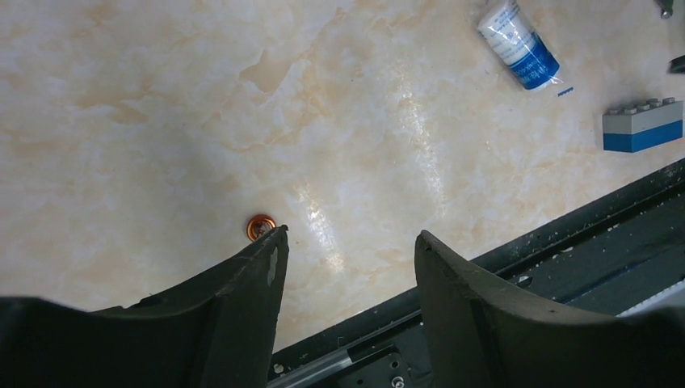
For the next grasp on the blue label, shift left or shift right? Answer: Right!
how far ahead of the gripper tips is the blue label along its axis
Use cm. Answer: Still 20.4 centimeters.
